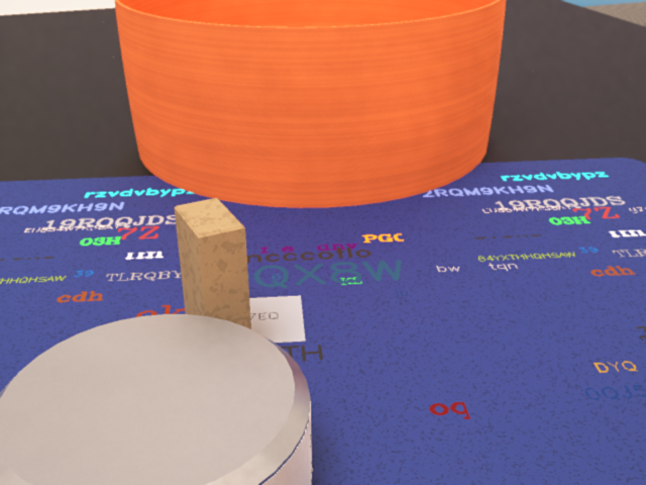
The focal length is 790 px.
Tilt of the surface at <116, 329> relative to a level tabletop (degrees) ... 0
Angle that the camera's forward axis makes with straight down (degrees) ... 63
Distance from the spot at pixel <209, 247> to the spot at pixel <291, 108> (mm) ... 136
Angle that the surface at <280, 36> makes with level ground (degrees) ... 90
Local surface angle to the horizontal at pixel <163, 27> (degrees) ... 90
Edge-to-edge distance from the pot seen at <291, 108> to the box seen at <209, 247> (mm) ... 107
